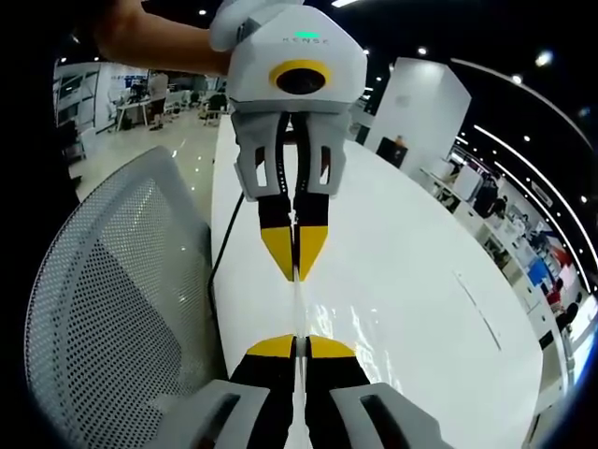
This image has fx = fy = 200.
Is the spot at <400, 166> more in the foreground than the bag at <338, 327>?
No.
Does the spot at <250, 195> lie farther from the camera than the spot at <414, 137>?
No.
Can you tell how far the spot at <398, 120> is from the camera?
204 centimetres.
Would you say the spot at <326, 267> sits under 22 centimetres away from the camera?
No.
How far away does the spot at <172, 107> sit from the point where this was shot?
323 centimetres.
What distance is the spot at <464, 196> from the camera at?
158 centimetres.
